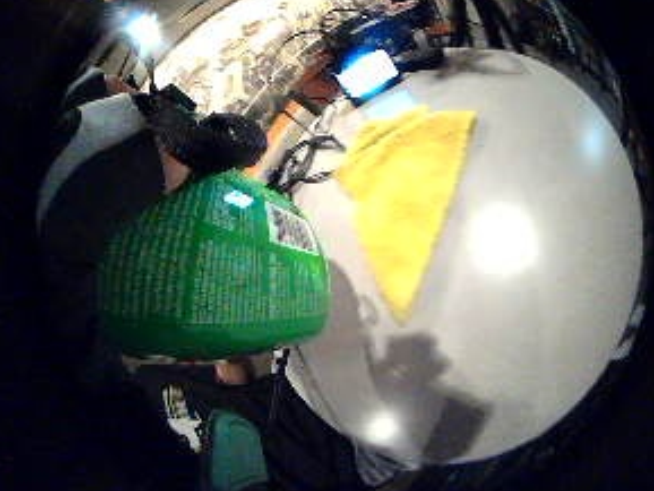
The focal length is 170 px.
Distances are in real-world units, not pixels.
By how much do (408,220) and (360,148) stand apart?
14.5cm

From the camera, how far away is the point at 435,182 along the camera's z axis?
13.9cm

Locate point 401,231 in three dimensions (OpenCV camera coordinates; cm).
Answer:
(7.1, -1.2, 15.2)

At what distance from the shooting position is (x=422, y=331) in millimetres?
126

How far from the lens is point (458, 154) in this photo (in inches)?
5.00

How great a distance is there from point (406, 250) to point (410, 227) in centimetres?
2.2

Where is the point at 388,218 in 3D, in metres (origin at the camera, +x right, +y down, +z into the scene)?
(0.062, -0.027, 0.165)

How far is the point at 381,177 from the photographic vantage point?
187 millimetres

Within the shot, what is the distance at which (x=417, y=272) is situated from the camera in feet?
0.437

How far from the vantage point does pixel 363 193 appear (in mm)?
201

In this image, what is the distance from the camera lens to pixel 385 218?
167 millimetres

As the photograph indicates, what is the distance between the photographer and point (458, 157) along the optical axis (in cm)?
12.7

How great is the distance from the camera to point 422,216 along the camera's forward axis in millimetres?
142

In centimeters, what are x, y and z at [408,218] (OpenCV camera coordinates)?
(7.8, -2.5, 15.0)
